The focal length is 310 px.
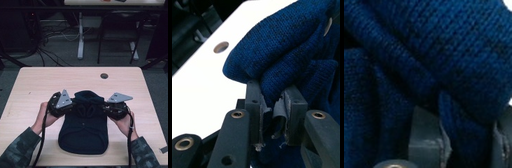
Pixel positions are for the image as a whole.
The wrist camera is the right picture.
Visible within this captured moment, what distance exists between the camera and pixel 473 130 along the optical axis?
8.6cm

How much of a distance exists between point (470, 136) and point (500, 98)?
1.4cm

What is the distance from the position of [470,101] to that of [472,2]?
0.085 feet

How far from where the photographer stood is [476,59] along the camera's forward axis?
0.08 meters

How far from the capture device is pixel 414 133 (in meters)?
0.08

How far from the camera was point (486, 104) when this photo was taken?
3.25 inches

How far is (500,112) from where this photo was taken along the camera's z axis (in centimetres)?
8.6

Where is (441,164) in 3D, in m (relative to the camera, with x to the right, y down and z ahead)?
(0.004, 0.021, 0.078)

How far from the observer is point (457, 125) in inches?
3.39

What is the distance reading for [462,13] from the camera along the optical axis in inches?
3.07

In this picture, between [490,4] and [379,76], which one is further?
[379,76]

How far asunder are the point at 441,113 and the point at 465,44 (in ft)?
0.07

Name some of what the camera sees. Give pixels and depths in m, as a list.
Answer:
- knit [420,14]: 0.080 m

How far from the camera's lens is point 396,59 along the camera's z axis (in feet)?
0.30

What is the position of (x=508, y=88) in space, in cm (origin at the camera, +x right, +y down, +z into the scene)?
(2.2, 0.1, 8.1)

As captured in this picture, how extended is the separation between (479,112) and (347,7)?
59 mm
